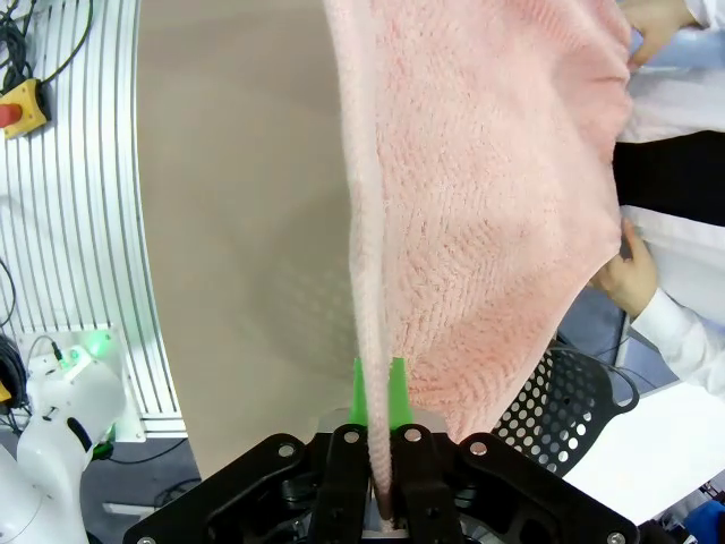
sensor-to-spot at (227, 108) distance (centimeters): 44.0
sensor-to-spot at (196, 59) distance (centimeters): 41.5
sensor-to-spot at (326, 121) distance (centimeters): 46.8
sensor-to-spot at (555, 418) distance (centimeters): 51.2
